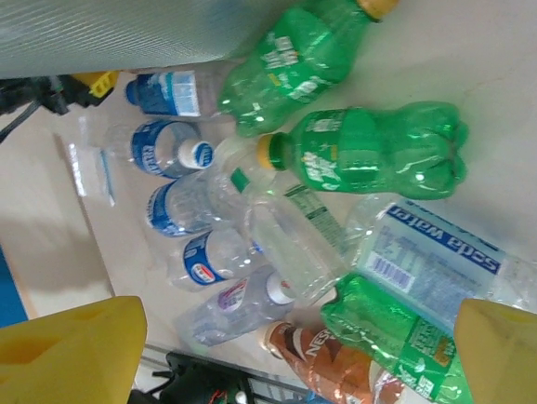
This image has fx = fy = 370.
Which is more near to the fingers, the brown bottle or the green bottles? the green bottles
